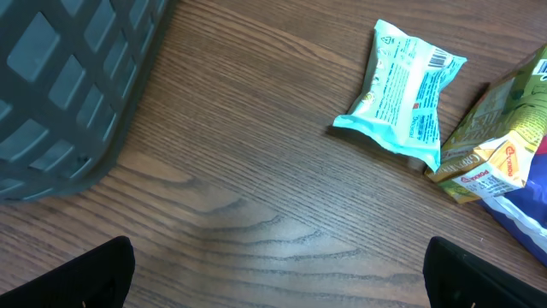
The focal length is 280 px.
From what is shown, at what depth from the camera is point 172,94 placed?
0.758 ft

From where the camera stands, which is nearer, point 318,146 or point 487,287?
point 487,287

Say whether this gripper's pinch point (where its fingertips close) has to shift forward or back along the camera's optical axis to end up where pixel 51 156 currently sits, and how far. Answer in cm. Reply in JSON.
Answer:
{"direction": "forward", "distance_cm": 3.3}

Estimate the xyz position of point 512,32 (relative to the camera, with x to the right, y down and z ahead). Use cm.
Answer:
(25.8, -13.3, 29.8)

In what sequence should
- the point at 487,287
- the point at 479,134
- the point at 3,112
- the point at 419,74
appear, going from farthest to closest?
1. the point at 419,74
2. the point at 479,134
3. the point at 3,112
4. the point at 487,287

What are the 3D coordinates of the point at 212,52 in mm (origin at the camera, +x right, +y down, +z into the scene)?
(-56, -92, 249)

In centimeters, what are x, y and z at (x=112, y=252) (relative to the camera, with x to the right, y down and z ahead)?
(-5.0, 3.0, 8.4)

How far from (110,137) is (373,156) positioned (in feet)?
0.64

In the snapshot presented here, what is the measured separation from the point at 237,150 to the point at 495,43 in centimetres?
29.4

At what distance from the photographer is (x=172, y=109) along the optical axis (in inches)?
8.93

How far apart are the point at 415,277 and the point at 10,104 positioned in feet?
0.81

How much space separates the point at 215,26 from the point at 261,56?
0.05 m

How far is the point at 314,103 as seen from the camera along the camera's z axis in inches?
9.54

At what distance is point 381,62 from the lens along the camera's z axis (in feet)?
0.77

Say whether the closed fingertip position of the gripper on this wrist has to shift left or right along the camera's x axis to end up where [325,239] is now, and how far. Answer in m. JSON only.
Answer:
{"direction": "right", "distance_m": 0.038}

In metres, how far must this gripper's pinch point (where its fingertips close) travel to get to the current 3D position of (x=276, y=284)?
0.11

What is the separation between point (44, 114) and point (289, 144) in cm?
15.6

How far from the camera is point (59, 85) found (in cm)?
11.6

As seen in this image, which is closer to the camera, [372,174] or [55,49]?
[55,49]

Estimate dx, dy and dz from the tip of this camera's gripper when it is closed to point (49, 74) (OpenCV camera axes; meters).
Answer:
(-0.089, -0.065, 0.014)

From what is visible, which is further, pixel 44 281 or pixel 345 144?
pixel 345 144

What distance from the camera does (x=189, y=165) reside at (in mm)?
213

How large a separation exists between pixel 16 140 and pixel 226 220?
128mm

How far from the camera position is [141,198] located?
0.20m

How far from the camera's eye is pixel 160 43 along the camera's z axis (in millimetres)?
244

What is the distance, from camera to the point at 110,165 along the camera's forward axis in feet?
0.66

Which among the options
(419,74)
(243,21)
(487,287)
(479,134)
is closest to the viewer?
(487,287)
